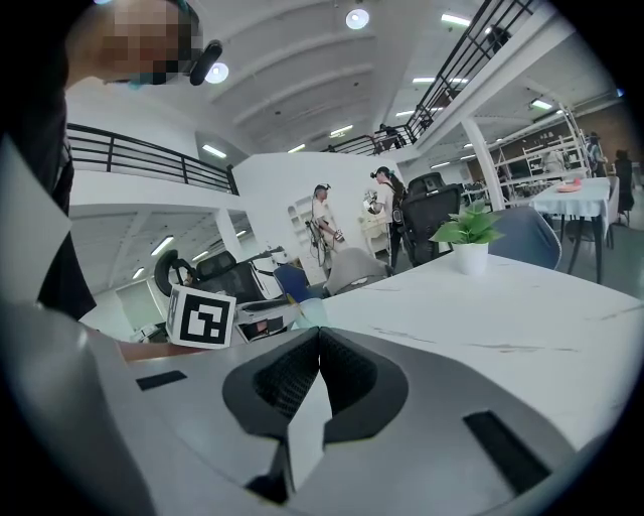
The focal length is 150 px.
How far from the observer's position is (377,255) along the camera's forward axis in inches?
121.02

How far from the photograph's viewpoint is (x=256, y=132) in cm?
463.9

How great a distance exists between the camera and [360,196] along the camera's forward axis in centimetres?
313.4

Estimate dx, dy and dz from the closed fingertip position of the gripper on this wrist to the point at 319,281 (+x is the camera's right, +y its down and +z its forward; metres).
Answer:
(-0.075, 0.526, 3.101)

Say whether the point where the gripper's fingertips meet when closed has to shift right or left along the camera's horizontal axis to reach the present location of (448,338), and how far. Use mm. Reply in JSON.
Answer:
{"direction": "right", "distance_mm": 221}

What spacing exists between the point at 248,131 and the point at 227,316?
6857mm

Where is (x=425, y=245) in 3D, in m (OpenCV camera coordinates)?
(0.901, -0.081, 1.201)

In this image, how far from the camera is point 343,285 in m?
1.15

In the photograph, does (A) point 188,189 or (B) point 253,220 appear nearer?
(A) point 188,189

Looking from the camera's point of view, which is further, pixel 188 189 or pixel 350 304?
pixel 188 189

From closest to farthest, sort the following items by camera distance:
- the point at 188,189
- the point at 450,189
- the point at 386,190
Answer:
the point at 450,189 < the point at 386,190 < the point at 188,189

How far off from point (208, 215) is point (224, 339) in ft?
13.82

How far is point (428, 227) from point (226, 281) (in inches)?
68.82

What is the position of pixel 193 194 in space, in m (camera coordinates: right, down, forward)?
(-2.315, -1.081, 2.126)

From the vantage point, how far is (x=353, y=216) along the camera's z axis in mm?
3191

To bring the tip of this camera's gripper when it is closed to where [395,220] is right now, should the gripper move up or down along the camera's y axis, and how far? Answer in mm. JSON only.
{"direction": "up", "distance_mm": 456}

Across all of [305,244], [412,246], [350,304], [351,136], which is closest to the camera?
[350,304]

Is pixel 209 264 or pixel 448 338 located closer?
pixel 448 338

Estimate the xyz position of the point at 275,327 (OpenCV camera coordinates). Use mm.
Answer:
(-72, 108, 210)

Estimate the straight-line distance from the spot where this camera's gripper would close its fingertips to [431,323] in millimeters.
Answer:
278

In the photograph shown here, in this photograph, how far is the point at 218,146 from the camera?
371.3 centimetres

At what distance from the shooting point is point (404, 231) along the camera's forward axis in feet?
4.83

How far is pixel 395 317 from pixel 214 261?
1.34m

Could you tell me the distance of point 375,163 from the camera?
9.990 ft

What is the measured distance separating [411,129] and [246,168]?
206.04 inches

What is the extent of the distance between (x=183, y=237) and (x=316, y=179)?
4.10 metres

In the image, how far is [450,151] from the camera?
156.36 inches
